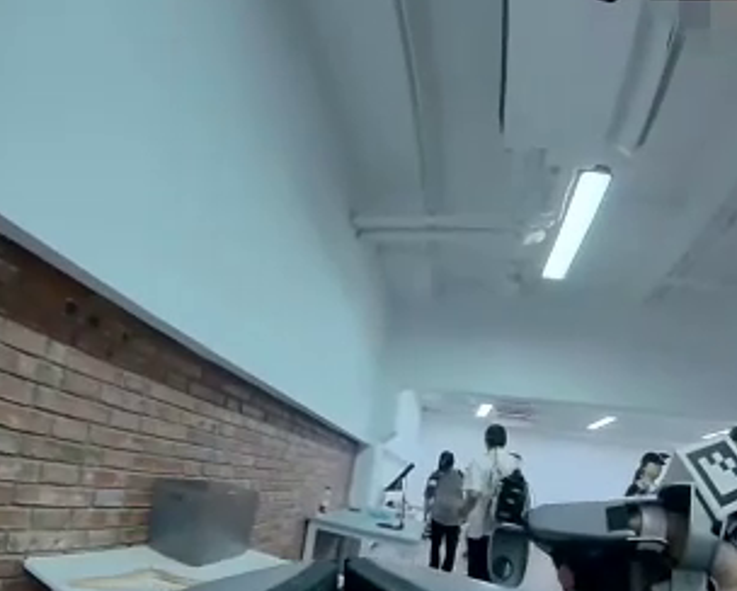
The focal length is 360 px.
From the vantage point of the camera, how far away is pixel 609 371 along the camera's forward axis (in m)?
3.372

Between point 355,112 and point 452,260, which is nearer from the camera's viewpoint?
point 355,112

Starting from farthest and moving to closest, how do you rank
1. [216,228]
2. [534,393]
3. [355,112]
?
[534,393] > [355,112] > [216,228]

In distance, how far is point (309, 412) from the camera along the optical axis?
2.097m

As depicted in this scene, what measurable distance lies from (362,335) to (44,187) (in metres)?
2.520

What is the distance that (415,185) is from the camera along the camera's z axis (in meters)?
2.715

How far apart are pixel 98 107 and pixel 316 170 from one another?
132.2 centimetres

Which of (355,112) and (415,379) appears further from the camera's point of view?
(415,379)

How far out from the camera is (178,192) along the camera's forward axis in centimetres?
97.0

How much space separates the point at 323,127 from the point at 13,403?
195.0 centimetres

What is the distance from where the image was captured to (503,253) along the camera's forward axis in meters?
3.160

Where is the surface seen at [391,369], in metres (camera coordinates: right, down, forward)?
(0.252, 0.778, 3.844)

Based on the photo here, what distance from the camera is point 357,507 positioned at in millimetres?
3214

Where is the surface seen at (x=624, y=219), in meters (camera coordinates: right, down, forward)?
(2.089, -0.707, 2.794)

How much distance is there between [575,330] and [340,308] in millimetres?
2648

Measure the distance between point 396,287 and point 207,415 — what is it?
2.880 meters

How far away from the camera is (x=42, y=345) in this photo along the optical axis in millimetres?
667

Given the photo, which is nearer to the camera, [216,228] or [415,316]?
[216,228]

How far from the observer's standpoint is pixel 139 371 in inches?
37.88

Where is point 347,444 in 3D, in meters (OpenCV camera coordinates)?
(-0.178, 1.355, 3.142)

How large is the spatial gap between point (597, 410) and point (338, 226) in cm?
317.6

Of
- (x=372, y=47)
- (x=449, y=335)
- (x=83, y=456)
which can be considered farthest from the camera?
(x=449, y=335)

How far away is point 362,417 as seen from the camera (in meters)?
3.068
